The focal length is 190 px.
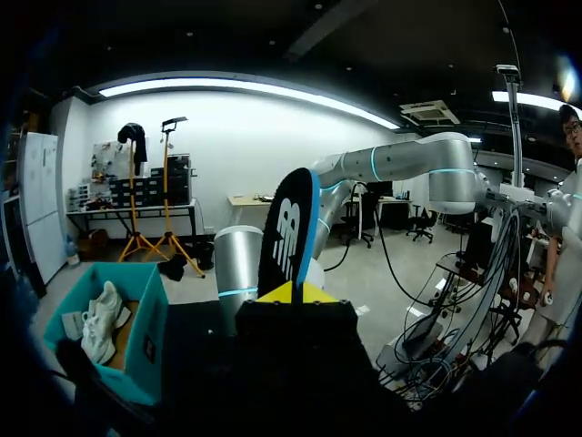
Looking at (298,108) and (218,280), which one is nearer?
(218,280)

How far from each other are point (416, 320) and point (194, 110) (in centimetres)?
354.5

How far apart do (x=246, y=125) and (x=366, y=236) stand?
9.352 ft

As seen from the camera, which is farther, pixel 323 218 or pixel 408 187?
pixel 408 187

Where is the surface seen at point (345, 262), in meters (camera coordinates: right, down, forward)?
(0.668, 0.707, 2.571)

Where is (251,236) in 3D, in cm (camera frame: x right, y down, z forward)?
(-7.6, 3.9, 30.7)

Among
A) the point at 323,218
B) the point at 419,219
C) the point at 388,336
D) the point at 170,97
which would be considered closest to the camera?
the point at 323,218

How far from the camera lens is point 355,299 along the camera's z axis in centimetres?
176.7

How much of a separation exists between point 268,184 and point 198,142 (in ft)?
4.391

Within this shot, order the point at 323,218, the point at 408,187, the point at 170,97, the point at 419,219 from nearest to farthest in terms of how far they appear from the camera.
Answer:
the point at 323,218, the point at 170,97, the point at 419,219, the point at 408,187

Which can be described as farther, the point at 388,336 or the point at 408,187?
the point at 408,187

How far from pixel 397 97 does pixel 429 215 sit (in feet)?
8.954

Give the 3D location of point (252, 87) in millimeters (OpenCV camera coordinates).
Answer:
(-678, -1868, 2382)

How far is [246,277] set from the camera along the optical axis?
0.884 feet

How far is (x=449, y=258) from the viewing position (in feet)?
3.141

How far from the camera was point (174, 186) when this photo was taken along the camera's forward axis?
2117 mm

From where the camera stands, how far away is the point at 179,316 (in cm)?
44.8

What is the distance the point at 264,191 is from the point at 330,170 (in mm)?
2634

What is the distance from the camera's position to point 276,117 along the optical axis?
2.939 metres

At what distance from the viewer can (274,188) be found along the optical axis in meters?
3.181

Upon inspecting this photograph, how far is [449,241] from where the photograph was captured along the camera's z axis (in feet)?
10.991

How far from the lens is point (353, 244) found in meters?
3.249

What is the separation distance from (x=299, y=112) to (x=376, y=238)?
2.787 meters
